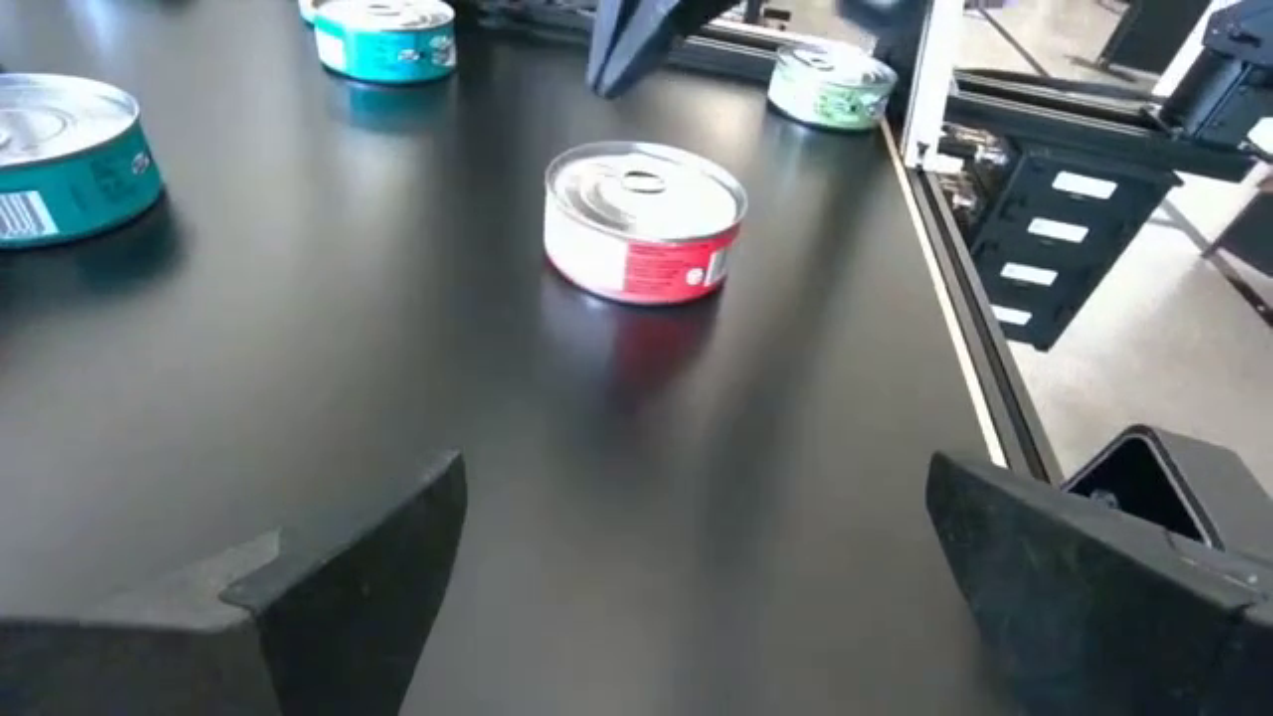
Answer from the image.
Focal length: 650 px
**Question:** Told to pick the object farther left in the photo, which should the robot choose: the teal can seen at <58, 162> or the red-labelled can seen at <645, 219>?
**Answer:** the teal can

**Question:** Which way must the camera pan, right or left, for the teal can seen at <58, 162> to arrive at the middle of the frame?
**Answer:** left

